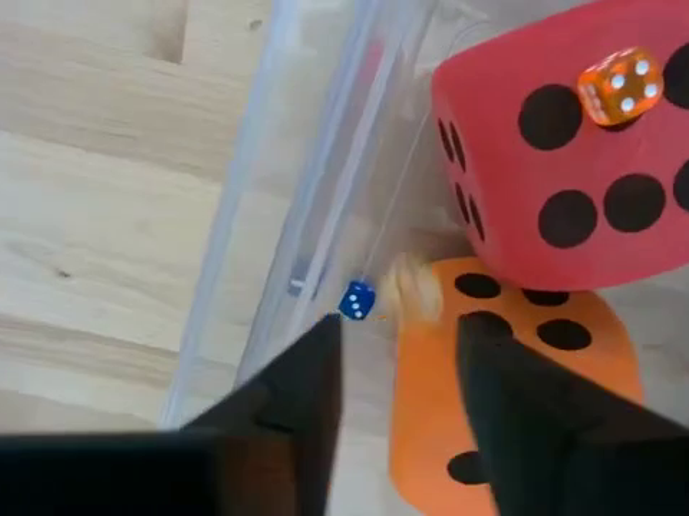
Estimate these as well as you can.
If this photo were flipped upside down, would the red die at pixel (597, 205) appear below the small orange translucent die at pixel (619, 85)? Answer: no
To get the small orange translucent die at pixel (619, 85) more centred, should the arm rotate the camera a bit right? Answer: yes
